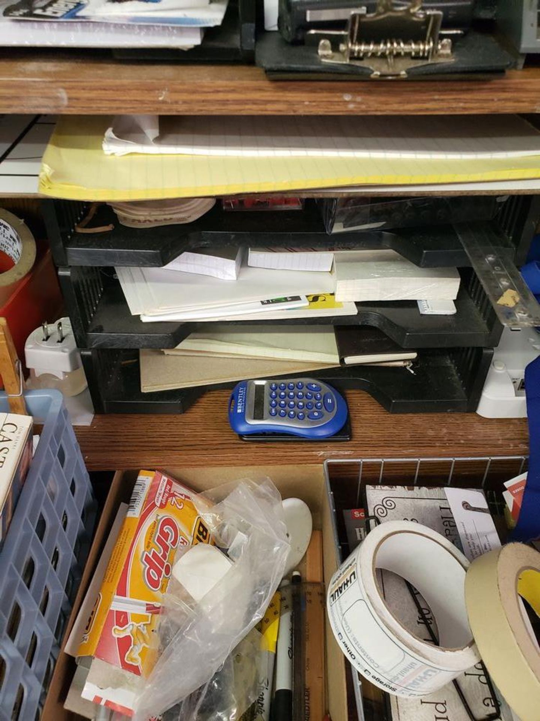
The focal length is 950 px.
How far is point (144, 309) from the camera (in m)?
0.72
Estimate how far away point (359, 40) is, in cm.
58.6
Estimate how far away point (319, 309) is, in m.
0.73
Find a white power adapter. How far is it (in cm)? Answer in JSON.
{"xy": [54, 359], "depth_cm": 76.0}
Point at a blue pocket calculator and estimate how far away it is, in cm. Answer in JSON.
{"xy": [287, 408], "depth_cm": 78.4}
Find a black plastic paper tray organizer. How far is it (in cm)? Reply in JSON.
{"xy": [393, 320], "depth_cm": 74.3}
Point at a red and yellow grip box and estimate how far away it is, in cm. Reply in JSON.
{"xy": [141, 570], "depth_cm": 71.4}
